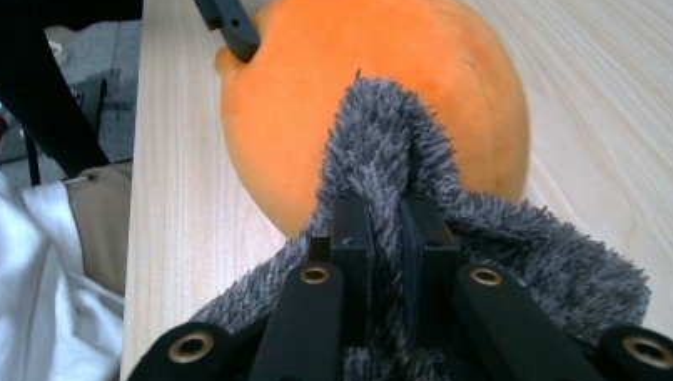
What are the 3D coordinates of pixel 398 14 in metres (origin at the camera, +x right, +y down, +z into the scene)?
(0.020, -0.058, 0.118)

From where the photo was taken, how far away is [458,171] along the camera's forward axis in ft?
0.352

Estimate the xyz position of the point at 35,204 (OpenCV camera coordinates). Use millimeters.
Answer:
(-245, 12, 298)

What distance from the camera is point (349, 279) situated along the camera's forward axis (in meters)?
0.072

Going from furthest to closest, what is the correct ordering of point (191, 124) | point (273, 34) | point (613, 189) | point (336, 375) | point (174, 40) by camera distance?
point (174, 40) > point (191, 124) > point (613, 189) > point (273, 34) > point (336, 375)

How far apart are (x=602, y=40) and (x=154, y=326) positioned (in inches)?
12.63

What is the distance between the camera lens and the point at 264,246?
0.187 metres

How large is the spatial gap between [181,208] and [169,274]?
3.9cm

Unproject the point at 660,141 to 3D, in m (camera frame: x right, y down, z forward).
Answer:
(0.179, -0.027, 0.196)

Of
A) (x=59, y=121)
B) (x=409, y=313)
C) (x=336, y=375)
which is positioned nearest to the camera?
(x=336, y=375)

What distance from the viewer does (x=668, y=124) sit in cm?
20.1

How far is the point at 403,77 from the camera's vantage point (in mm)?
114

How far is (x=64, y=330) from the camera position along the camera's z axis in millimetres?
232

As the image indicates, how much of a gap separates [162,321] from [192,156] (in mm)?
99

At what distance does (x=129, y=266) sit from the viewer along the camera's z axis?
0.620 feet

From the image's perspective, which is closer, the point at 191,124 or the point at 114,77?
the point at 191,124

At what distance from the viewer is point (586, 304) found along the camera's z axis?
0.082 meters

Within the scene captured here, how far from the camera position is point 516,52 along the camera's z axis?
244 mm

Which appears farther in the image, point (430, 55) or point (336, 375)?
point (430, 55)

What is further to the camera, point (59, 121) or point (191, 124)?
point (59, 121)

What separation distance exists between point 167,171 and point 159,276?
0.221 feet

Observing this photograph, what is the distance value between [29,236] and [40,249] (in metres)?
0.014
